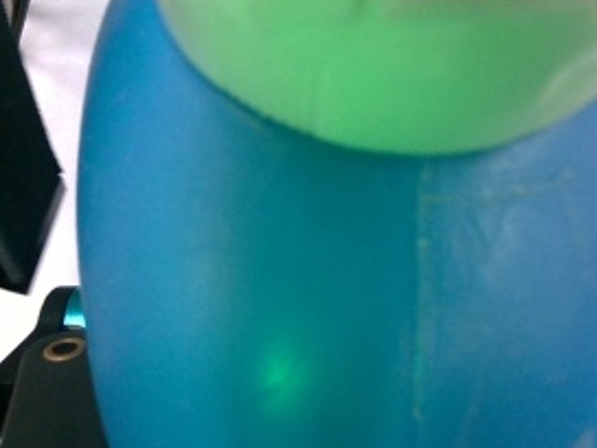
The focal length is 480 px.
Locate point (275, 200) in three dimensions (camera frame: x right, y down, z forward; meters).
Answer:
(-0.003, -0.003, 0.056)

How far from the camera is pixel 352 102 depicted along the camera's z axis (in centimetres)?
5.6

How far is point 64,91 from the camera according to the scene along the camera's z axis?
0.303m

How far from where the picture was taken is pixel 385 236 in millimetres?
57

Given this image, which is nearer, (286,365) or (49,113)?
(286,365)

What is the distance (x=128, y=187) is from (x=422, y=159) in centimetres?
3.6

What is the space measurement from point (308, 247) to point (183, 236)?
1.5 centimetres

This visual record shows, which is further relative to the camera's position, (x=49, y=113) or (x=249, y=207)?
(x=49, y=113)

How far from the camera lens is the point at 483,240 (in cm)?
5.8

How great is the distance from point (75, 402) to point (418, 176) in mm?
63

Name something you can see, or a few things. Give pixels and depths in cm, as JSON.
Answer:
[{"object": "blue wall", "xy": [361, 299], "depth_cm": 5.7}]

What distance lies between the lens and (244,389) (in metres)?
0.057

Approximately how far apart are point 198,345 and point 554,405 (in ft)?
0.142

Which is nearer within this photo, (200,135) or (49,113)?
(200,135)

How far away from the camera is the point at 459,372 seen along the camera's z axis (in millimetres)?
58

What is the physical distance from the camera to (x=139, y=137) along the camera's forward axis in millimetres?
58

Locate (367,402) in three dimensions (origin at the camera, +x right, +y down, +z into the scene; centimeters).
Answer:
(0.8, 2.1, 5.7)

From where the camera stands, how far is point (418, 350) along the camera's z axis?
57 millimetres
